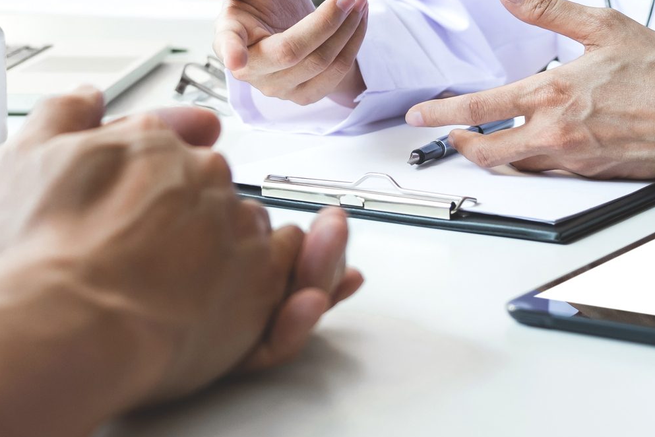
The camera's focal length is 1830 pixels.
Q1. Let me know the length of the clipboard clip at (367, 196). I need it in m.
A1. approx. 0.109 m

